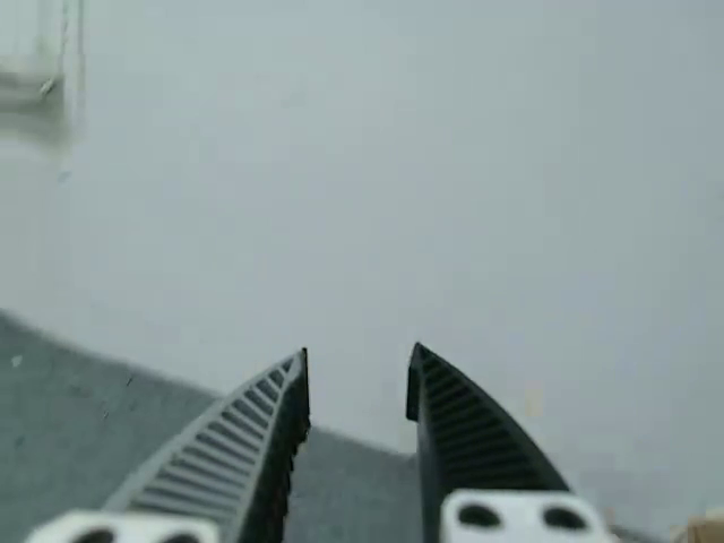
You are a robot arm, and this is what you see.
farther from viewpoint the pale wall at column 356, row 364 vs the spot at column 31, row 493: the pale wall at column 356, row 364
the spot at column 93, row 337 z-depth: 486mm
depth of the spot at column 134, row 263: 445mm
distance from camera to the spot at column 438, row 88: 364mm
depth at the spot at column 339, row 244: 417mm
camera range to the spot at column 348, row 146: 386mm
